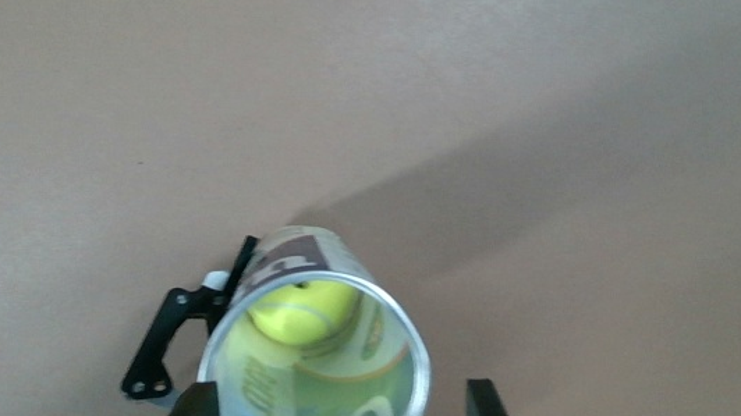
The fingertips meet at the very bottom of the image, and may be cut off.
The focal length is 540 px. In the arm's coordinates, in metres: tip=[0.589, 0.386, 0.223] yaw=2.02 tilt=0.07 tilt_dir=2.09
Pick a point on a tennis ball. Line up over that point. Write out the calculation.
Tennis ball: pixel (302, 312)
Going straight down, the gripper lands at: (337, 252)
Error right in the image ≈ -0.020 m
Error up in the image ≈ -0.019 m
Image right, in the arm's axes = (cos(yaw), sin(yaw)) = (cos(2.02), sin(2.02)) = (-0.434, 0.901)
Image up, in the arm's axes = (-sin(yaw), cos(yaw)) = (-0.901, -0.434)
Move = error right × image right + error up × image up = -0.020 × (-0.434, 0.901) + (-0.019) × (-0.901, -0.434) = (0.026, -0.010) m
New position = tip + move = (0.589, 0.386) + (0.026, -0.010) = (0.615, 0.376) m
Distance to move = √(0.026² + (-0.010)²) = 0.028 m
Lined up before moving (within 0.02 m)? 0.028 ≥ 0.02, so no
